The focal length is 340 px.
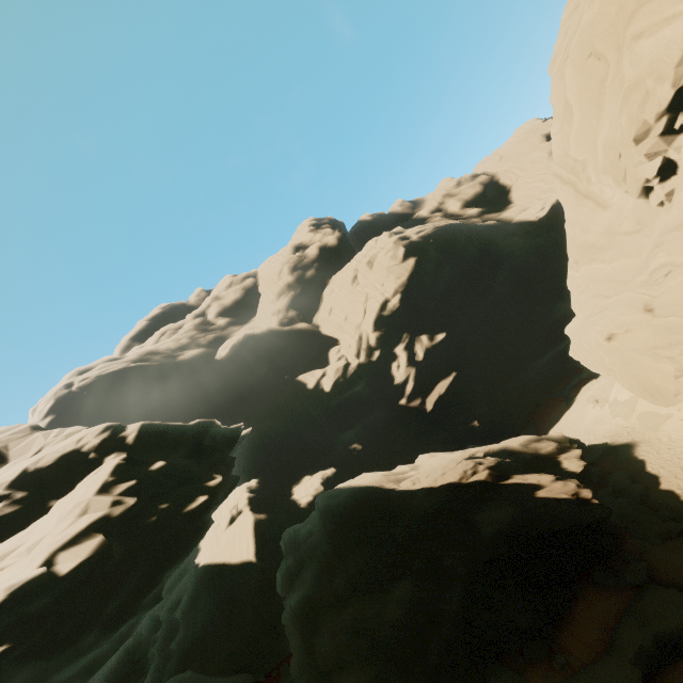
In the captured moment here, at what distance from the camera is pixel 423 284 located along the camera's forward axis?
185 feet

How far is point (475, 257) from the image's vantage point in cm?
6050

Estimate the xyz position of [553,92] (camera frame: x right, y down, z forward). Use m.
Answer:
(14.92, -17.55, 24.05)

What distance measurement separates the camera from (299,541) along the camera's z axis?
22422mm

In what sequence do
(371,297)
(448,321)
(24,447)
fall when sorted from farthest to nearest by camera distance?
(371,297), (448,321), (24,447)

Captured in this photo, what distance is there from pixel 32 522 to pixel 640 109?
3389 cm

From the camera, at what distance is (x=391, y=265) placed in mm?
57750

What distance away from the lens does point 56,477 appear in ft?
47.6

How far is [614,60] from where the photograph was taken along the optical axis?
1844cm

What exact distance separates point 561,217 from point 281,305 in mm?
58085

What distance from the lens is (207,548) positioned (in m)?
40.1

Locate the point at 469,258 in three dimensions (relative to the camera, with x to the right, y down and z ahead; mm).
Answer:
(22593, -14652, 60500)

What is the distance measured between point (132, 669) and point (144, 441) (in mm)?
15482

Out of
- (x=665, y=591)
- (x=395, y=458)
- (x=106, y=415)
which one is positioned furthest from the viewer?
(x=106, y=415)

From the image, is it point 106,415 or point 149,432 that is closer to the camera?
point 149,432

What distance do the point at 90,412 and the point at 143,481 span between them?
61659 millimetres

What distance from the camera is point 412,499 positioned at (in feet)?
60.6

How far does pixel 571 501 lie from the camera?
575 inches

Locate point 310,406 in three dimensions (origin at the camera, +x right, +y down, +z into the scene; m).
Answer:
(-5.24, 10.75, 56.88)

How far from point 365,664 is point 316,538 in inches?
264

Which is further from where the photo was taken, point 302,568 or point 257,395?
point 257,395

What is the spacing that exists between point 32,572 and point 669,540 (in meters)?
22.0

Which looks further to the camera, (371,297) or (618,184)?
(371,297)
